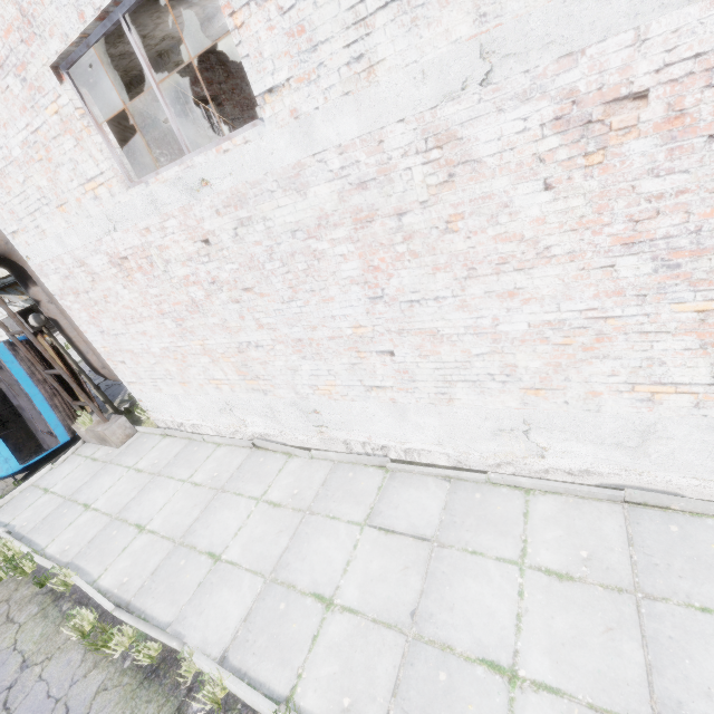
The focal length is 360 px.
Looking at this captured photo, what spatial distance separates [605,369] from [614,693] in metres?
2.72

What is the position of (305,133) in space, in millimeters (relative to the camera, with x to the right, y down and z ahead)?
(-493, -2124, 3391)

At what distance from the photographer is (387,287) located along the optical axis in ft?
13.1

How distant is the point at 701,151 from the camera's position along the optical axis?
7.85 ft

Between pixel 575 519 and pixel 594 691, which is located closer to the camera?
pixel 594 691

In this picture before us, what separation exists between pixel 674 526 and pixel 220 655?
520cm

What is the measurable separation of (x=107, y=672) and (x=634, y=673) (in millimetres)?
5683

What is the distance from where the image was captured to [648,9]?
214 centimetres

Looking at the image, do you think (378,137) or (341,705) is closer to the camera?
(378,137)

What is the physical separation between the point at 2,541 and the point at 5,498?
106 inches

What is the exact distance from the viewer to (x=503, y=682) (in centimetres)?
319

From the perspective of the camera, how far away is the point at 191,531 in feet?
19.2

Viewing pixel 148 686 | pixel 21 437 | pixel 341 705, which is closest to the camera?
pixel 341 705

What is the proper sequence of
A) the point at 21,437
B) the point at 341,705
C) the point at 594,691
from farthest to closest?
the point at 21,437 → the point at 341,705 → the point at 594,691

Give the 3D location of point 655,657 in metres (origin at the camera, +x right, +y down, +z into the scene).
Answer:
(2.53, 2.55, 3.02)

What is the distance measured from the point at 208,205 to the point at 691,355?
17.2 feet

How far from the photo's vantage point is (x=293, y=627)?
4.13 meters

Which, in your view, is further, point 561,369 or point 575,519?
point 575,519

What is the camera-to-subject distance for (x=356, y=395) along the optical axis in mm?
5270

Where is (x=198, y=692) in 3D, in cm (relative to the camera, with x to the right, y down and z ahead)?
(-173, 365, 389)

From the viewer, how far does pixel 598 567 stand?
3.69 meters

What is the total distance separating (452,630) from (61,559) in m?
6.74

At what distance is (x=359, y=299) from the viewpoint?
4.24m
